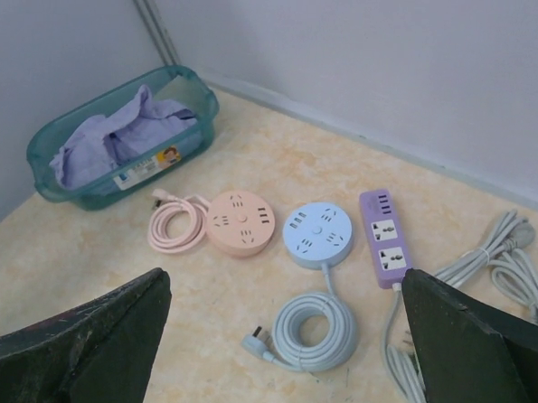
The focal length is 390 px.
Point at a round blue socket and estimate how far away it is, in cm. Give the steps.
Pixel: (319, 225)
Edges: (283, 235), (352, 235)
Size in pixels = 352 - 283 = 69 px
Actual size: about 10.7 cm
Distance = focal length * actual size / size in pixels = 390 * 10.7 / 69 = 60.5 cm
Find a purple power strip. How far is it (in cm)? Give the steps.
Pixel: (391, 257)
Edges: (368, 242), (403, 233)
Size in pixels = sqrt((403 - 368)^2 + (242 - 233)^2) = 36 px
Actual size: about 5.4 cm
Distance = focal length * actual size / size in pixels = 390 * 5.4 / 36 = 58.5 cm
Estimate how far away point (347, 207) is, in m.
0.66
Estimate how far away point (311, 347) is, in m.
0.50
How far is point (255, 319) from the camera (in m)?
0.57
